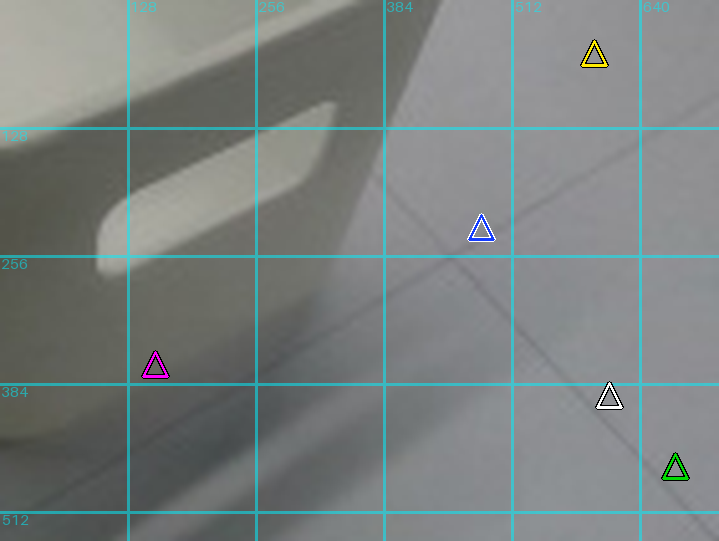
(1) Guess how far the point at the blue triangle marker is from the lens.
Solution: 9.7 inches.
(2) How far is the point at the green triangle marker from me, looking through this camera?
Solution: 8.8 inches.
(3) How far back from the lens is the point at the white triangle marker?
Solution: 9.0 inches.
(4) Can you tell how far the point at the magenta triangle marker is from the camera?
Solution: 7.9 inches.
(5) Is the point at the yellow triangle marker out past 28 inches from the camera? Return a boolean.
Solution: False
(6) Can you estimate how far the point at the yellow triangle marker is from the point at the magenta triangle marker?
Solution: 5.6 inches.
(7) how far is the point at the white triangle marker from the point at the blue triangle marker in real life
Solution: 1.8 inches.
